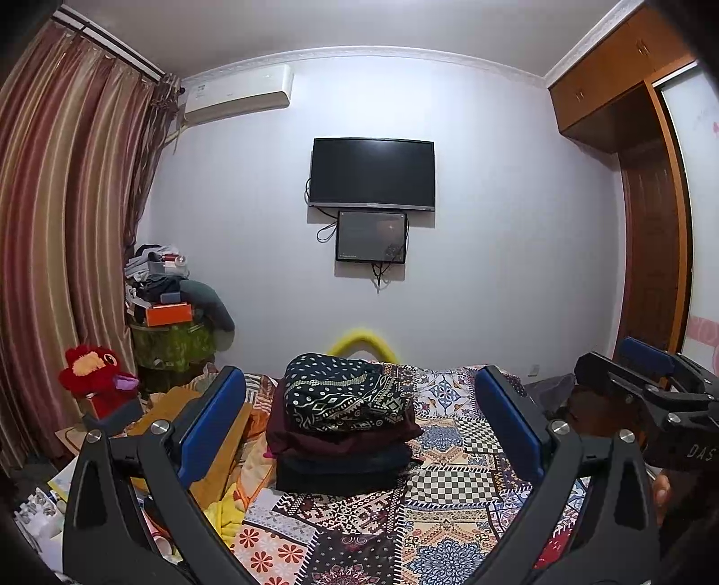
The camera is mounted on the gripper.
Find a black folded garment. Give the pixel, then the depth in metres. It may not be in the frame, in which case answer 'can't see it'.
x=337, y=473, 0.39 m

At which pixel can you see a maroon folded garment, and how far away, in metres? It may not be in the frame, in which case answer 'can't see it'.
x=333, y=439, 0.39 m

Locate the smaller dark screen and estimate the distance from the camera (metres). It may not be in the frame, in which case answer 'can't see it'.
x=371, y=236, 1.46 m

